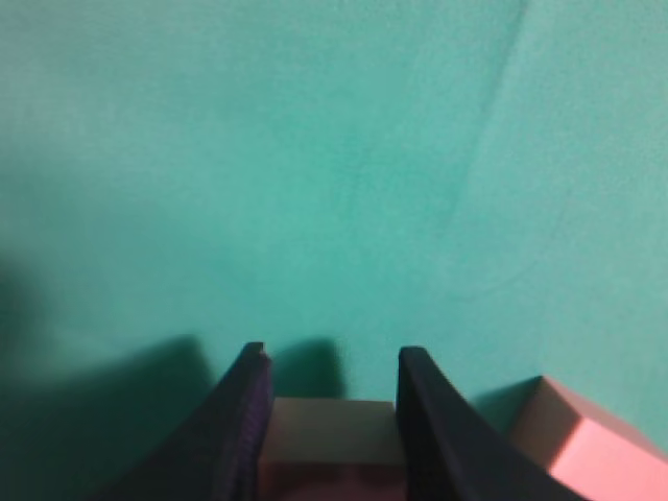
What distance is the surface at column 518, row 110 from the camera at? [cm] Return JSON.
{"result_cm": 15.1}
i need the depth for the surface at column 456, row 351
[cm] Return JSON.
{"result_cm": 15.3}
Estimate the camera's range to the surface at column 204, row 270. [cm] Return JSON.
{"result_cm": 16.0}
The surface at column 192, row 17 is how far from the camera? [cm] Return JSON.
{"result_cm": 16.1}
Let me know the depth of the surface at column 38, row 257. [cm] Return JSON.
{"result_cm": 16.7}
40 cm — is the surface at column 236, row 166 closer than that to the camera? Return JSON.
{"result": true}
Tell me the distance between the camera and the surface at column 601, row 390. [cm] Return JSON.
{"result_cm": 15.1}
